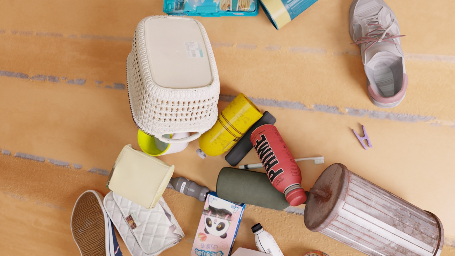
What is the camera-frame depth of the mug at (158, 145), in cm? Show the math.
Edge pixels: (137, 141), (188, 144)
Physical size across the line of sight ~ 11.6 cm
Apparent size = sqrt((188 - 137)**2 + (144 - 141)**2) = 51 px
Focal length ~ 330 px
Depth = focal length * physical size / apparent size = 330 * 11.6 / 51 = 75.1 cm
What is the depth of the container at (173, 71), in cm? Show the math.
Edge pixels: (172, 16), (172, 143)
Physical size across the line of sight ~ 26.1 cm
Apparent size = 143 - 16 = 127 px
Depth = focal length * physical size / apparent size = 330 * 26.1 / 127 = 67.8 cm
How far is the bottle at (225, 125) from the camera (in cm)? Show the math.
Edge pixels: (251, 101), (199, 156)
Physical size across the line of sight ~ 16.7 cm
Apparent size = sqrt((251 - 199)**2 + (156 - 101)**2) = 76 px
Depth = focal length * physical size / apparent size = 330 * 16.7 / 76 = 72.5 cm
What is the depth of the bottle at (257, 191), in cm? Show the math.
Edge pixels: (216, 189), (288, 203)
Physical size across the line of sight ~ 15.7 cm
Apparent size = sqrt((288 - 216)**2 + (203 - 189)**2) = 73 px
Depth = focal length * physical size / apparent size = 330 * 15.7 / 73 = 71.0 cm
